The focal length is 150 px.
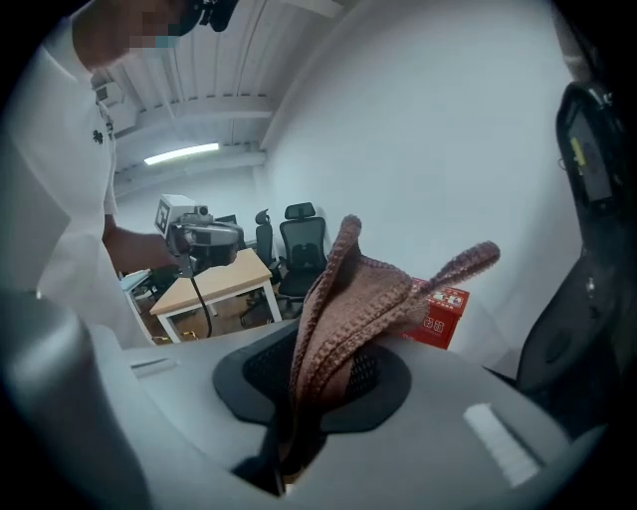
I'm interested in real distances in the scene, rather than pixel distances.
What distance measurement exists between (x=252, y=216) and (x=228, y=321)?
2.351 metres

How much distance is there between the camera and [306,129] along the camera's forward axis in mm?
1378

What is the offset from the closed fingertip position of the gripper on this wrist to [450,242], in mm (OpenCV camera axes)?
(663, -101, 501)

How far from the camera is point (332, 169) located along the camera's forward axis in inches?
47.56

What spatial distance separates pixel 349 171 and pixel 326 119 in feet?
1.983

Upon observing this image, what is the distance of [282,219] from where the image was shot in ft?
7.899

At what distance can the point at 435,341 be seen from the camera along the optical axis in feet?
1.823

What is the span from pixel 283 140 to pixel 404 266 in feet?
7.276

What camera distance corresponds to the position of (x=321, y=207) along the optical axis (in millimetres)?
1461

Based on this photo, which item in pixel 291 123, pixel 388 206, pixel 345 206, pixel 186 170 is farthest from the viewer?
pixel 186 170

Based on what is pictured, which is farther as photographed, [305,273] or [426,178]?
[305,273]

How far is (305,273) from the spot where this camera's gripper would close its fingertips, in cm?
133.8

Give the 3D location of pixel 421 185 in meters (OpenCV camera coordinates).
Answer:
(0.548, -0.354, 0.672)

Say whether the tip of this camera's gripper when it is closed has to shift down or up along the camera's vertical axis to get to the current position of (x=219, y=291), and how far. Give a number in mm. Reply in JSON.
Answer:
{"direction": "down", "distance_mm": 155}

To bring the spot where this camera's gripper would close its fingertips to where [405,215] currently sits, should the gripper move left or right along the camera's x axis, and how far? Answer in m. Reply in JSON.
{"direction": "right", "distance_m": 0.514}

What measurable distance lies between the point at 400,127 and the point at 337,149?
560mm

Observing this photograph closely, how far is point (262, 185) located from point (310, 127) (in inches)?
76.80

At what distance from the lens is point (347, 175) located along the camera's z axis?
1091 mm

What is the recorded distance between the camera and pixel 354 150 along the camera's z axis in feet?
3.188

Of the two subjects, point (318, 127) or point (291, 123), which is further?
point (291, 123)

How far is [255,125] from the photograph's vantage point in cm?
206.2

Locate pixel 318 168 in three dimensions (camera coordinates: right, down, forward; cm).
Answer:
(0.5, -81.6, 136.3)

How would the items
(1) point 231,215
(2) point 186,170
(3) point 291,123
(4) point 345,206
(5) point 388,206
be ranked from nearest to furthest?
(5) point 388,206 < (4) point 345,206 < (3) point 291,123 < (2) point 186,170 < (1) point 231,215

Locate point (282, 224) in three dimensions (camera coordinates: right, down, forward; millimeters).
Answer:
(-380, -289, 1536)

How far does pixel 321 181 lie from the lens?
137.0cm

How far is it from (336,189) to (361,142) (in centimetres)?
42.8

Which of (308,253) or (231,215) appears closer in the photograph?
(308,253)
